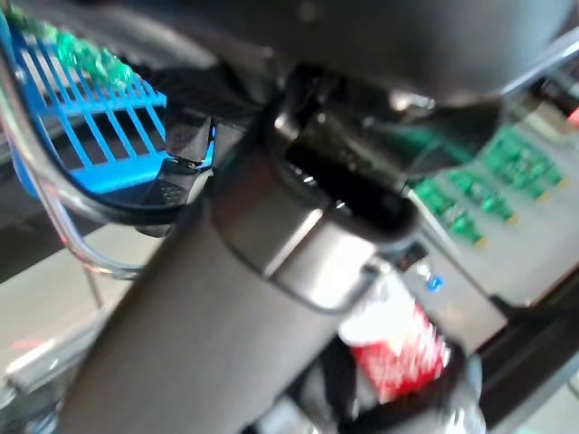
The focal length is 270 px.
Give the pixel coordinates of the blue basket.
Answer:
[90, 108]

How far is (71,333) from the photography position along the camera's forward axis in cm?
42.9

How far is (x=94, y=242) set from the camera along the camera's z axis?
72.8cm

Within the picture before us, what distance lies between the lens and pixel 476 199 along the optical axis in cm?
74.4

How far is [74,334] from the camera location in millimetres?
430
